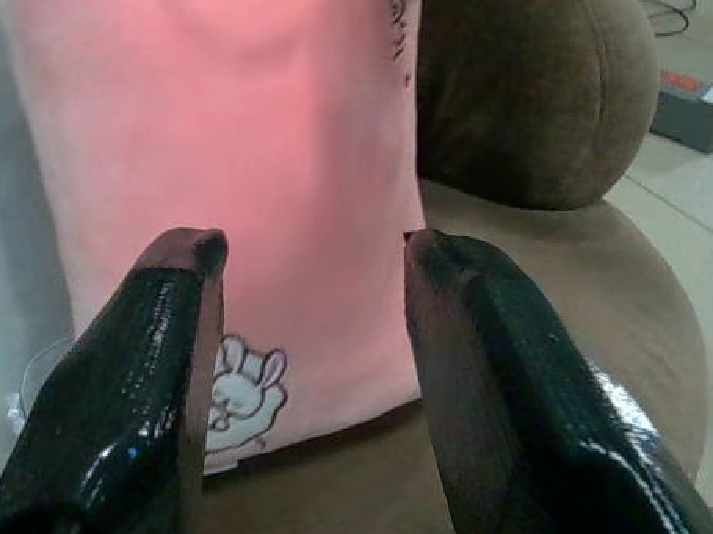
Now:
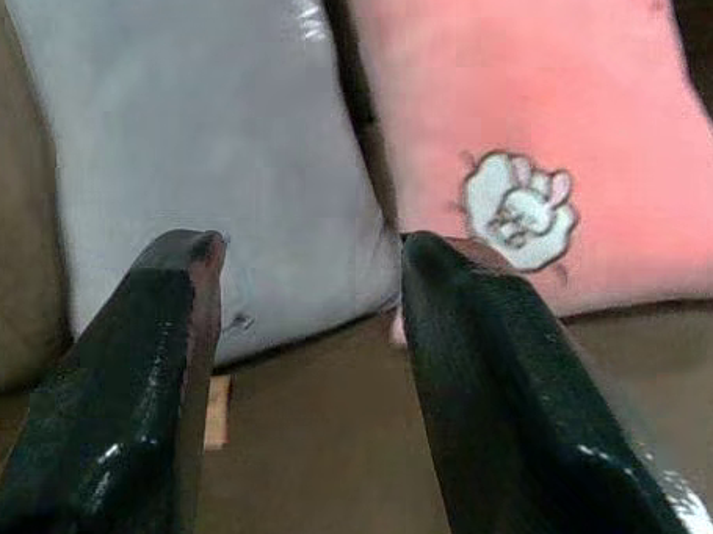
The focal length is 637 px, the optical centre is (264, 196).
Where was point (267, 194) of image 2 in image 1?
hidden
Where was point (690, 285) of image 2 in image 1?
hidden
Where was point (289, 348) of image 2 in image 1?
hidden
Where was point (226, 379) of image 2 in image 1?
hidden
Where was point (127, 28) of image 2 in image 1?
out of view
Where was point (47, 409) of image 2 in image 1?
on the gripper
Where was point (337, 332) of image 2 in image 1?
hidden
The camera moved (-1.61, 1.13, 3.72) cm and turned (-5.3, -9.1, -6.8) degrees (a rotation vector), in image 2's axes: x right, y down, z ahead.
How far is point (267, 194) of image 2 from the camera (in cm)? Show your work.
Same point in image 1: hidden, so can't triangulate
Depth ~ 43.8 cm
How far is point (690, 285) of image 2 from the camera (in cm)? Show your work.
Same point in image 1: hidden, so can't triangulate
Depth ~ 47.3 cm
